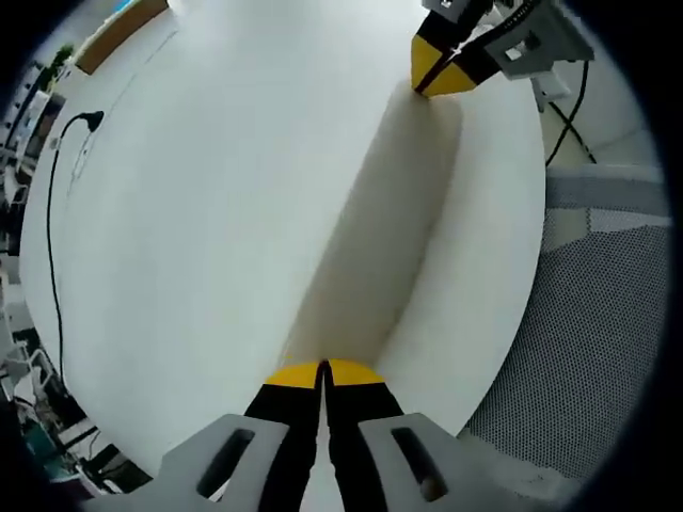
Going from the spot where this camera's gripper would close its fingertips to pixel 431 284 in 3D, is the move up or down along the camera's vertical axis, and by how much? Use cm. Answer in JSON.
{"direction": "up", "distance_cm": 3.2}

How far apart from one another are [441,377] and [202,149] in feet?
0.868

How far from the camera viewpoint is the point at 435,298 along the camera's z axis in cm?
14.8

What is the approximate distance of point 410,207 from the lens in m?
0.147

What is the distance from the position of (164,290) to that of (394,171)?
197 mm

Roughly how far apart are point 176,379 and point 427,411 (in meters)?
0.221

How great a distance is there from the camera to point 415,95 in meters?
0.147

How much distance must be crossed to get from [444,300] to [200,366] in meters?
0.197

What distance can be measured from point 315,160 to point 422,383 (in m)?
0.185

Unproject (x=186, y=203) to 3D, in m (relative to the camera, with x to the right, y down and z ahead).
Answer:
(-0.112, -0.042, 0.143)

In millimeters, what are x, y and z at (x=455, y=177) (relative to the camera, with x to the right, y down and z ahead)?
(97, -64, 152)

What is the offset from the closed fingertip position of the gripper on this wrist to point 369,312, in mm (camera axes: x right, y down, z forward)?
(27, -15, 22)

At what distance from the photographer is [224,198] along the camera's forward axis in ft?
0.476

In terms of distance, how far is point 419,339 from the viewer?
148 millimetres

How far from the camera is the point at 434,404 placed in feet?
0.485

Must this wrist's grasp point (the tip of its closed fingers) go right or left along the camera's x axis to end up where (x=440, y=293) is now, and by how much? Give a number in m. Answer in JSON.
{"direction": "right", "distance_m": 0.080}

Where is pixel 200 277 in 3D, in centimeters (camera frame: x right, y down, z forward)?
(-9.7, 1.4, 14.5)

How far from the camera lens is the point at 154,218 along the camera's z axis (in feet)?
0.467

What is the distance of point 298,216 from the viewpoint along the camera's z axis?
144 millimetres

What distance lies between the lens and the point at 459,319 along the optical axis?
14.9 centimetres

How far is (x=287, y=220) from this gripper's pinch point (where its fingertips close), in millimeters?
82

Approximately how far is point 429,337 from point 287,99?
212 millimetres
